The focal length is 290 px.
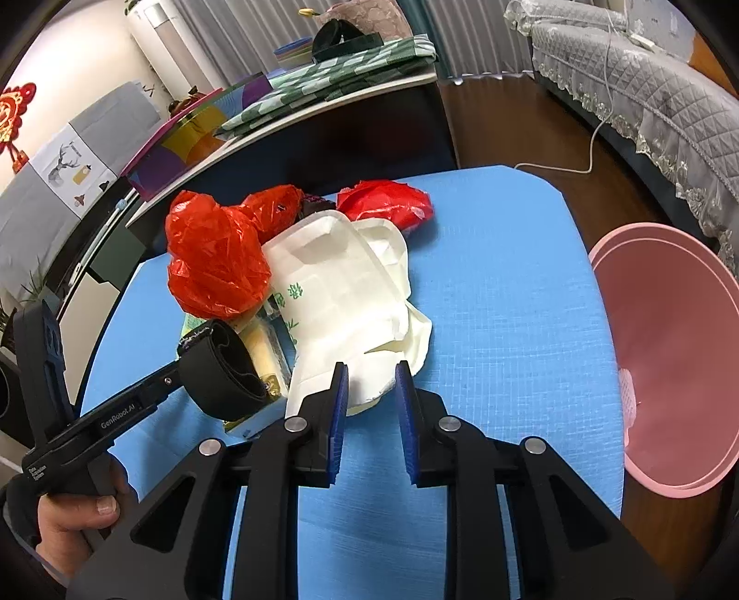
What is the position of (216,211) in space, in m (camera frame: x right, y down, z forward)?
(-0.084, -0.051, 0.134)

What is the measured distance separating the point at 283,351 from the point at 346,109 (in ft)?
0.71

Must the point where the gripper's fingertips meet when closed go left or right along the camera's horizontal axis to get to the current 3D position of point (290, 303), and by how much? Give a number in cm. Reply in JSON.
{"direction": "left", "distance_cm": 5.1}

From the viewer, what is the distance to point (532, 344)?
0.14 metres

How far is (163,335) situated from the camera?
284 mm

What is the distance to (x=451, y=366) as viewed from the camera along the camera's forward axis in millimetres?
152

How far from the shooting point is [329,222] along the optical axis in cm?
16.6

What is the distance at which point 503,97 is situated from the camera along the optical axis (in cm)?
105.6

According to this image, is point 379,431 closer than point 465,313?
Yes

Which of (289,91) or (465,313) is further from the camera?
(289,91)

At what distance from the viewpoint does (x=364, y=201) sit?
0.21m

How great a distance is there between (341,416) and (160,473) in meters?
0.24

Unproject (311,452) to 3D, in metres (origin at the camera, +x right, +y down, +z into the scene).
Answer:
(-0.015, 0.040, 0.068)

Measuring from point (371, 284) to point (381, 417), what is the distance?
0.08m

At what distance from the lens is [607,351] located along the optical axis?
0.12 m

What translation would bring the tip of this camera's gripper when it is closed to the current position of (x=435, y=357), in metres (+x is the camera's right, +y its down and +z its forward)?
(0.037, -0.005, 0.030)

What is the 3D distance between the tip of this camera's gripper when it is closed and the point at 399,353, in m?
0.02

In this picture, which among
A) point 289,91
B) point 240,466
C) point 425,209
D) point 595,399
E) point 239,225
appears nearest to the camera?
point 240,466

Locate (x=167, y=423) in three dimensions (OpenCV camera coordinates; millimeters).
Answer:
(-194, 116, 204)

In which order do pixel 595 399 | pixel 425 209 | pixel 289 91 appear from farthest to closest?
pixel 289 91, pixel 425 209, pixel 595 399

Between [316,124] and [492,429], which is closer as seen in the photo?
[492,429]

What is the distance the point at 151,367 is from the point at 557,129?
1313 mm

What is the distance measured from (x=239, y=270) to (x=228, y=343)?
0.04 metres

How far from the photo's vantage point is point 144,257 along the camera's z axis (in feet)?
3.73

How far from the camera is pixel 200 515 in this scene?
0.04 metres

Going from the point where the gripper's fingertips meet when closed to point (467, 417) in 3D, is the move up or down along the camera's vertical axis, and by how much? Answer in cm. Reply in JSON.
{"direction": "down", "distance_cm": 2.3}

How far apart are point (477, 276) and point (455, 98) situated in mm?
1568
